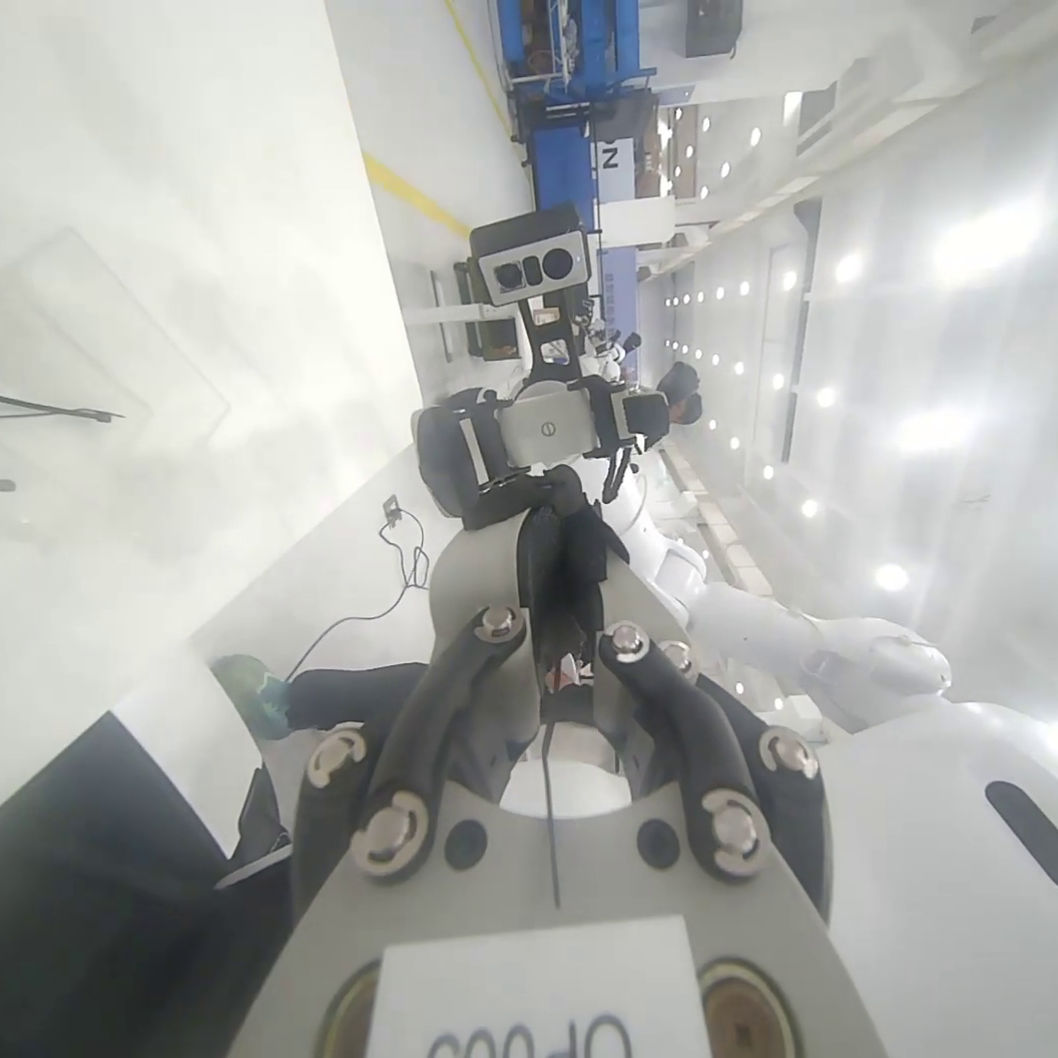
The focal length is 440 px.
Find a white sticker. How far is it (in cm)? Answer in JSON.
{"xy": [609, 990], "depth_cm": 4.7}
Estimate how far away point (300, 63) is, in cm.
39.5
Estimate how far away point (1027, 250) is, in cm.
369.1
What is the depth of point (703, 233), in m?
6.119
